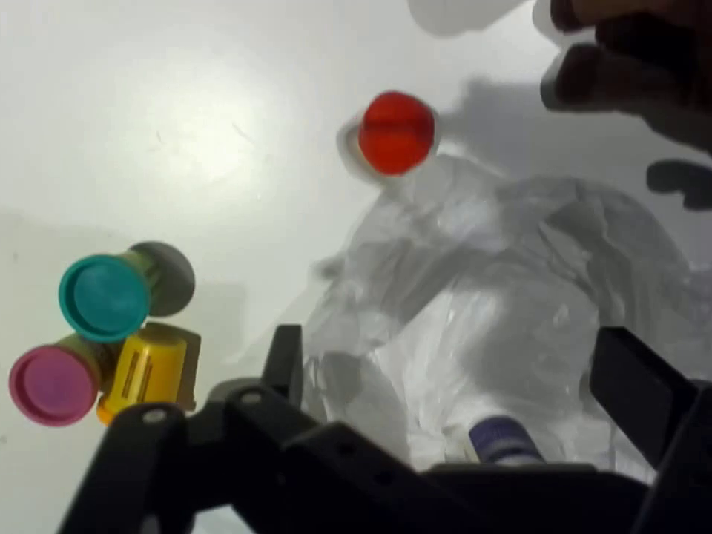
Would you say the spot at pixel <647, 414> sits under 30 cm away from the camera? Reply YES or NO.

YES.

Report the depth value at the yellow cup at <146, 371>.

About 33.7 cm.

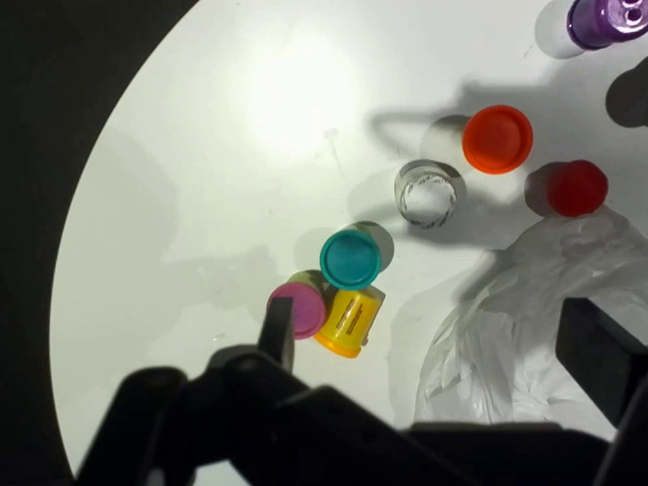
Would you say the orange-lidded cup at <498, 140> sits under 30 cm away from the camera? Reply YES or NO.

NO.

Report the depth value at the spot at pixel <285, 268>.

About 47.6 cm.

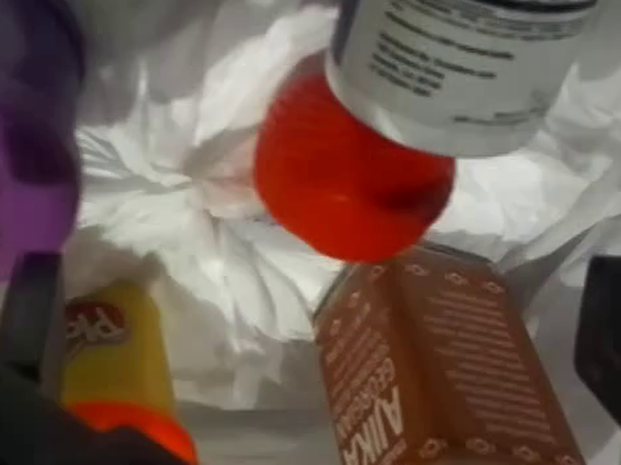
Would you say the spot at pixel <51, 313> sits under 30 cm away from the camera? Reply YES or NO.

YES.

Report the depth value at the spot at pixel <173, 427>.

About 24.0 cm.

